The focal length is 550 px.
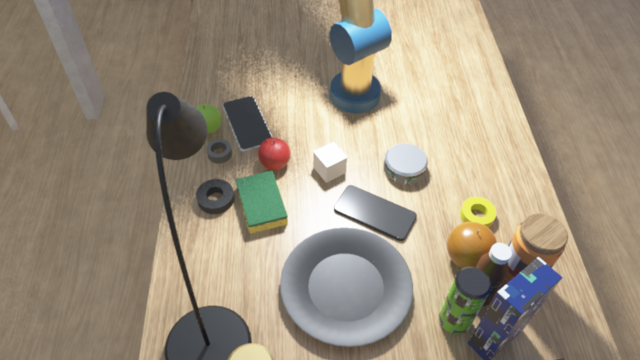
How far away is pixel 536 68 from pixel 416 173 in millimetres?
1705

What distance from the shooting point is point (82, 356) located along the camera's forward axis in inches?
63.90

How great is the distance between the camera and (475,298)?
0.79 m

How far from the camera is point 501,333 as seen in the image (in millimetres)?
784

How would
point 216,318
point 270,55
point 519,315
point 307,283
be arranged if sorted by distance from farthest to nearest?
point 270,55
point 307,283
point 216,318
point 519,315

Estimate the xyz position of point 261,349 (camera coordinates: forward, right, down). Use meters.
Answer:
(0.741, -0.079, 0.230)

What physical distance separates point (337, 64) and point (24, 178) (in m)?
1.38

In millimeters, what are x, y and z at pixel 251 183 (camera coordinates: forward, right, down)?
(1040, -130, 7)

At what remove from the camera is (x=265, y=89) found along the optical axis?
124.4 centimetres

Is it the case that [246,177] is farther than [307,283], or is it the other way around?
[246,177]

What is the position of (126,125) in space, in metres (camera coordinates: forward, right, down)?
(2.215, -0.779, -0.218)

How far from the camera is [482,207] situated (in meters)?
1.04

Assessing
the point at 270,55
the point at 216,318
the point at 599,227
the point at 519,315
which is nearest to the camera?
the point at 519,315

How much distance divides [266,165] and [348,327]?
355mm

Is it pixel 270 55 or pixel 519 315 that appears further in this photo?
pixel 270 55

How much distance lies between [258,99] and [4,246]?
119.5cm

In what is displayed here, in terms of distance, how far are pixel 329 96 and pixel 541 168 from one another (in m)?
0.47

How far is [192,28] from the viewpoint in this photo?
4.524ft

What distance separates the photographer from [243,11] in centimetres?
142.8

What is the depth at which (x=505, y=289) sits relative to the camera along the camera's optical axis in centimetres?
74.3

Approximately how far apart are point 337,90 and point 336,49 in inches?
4.08

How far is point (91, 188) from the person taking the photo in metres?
2.01
